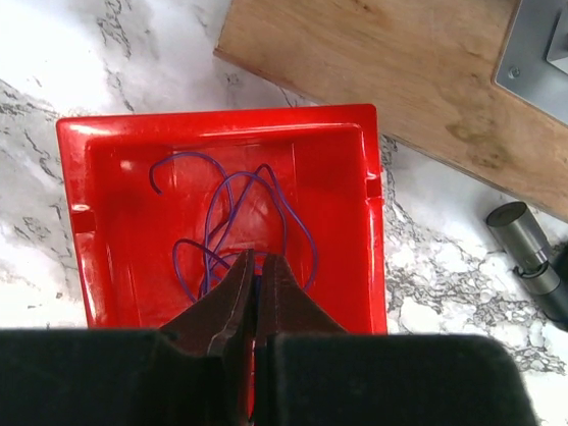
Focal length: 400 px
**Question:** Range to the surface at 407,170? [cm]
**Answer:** About 26 cm.

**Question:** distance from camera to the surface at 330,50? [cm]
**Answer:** About 22 cm.

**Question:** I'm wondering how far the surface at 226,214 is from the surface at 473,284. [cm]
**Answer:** About 19 cm.

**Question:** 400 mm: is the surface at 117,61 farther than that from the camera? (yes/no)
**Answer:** No.

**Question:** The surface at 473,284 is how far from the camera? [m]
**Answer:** About 0.29 m.

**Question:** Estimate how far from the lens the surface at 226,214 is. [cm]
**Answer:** About 22 cm.

